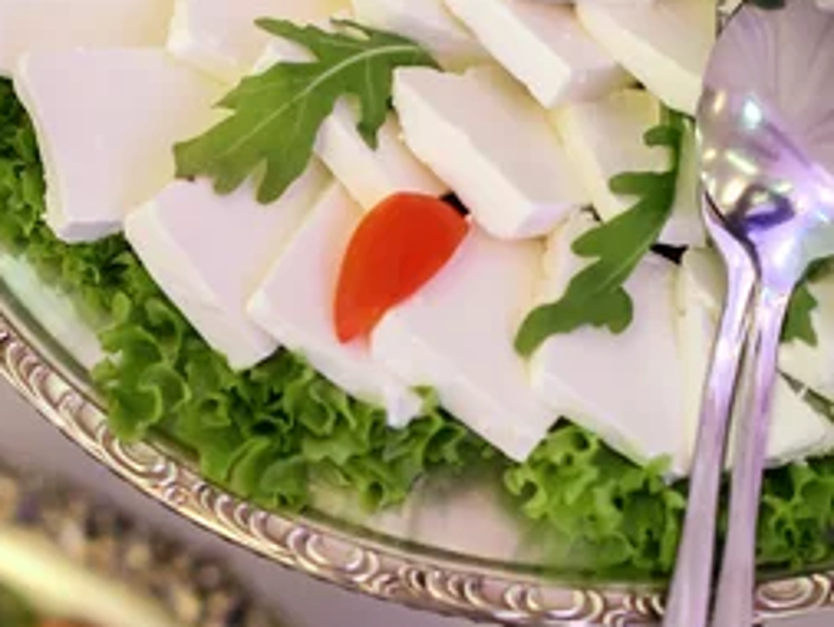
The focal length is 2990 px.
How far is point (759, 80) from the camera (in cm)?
63.3
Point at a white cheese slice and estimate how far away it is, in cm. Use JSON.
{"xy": [618, 361], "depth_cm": 63.7}
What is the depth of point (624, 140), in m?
0.649
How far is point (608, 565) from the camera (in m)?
0.645
